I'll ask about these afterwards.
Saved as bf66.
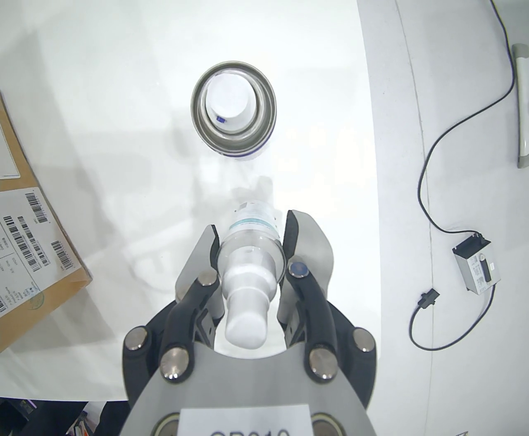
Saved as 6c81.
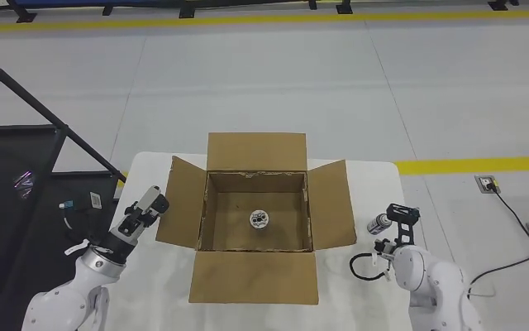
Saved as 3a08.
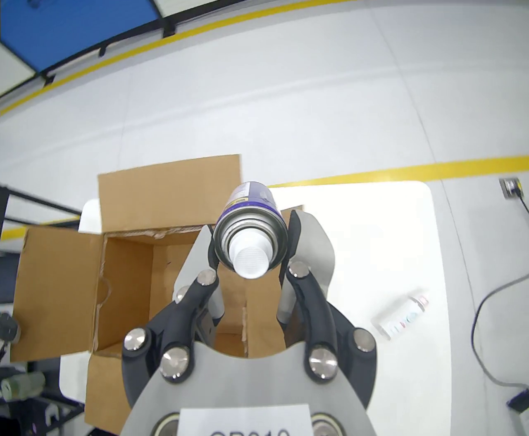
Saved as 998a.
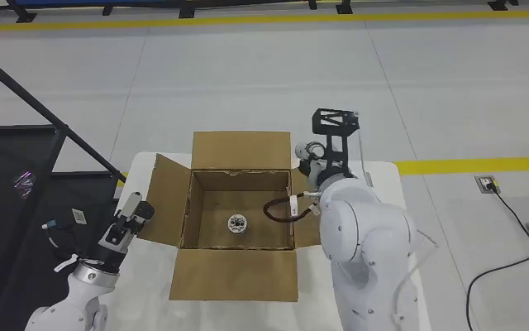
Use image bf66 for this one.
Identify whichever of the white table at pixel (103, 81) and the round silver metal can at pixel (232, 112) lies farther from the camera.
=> The white table, I'd say.
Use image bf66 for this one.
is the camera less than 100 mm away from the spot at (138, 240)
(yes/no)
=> No
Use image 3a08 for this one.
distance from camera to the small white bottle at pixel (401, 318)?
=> Its depth is about 368 mm.
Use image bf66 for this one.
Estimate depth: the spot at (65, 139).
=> It's 194 mm away.
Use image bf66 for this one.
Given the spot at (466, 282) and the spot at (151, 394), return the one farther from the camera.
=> the spot at (466, 282)
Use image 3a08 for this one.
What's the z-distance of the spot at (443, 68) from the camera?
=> Depth: 1142 mm.
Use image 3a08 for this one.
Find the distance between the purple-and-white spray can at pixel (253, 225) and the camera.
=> The purple-and-white spray can at pixel (253, 225) sits about 101 mm away.
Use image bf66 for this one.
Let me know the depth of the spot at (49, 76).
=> It's 177 mm away.
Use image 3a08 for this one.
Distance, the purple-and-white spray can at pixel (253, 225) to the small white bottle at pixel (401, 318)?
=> Roughly 430 mm in a straight line.
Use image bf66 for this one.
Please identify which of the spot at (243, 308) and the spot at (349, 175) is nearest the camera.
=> Should be the spot at (243, 308).
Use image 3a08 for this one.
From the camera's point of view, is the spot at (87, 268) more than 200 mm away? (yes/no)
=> Yes
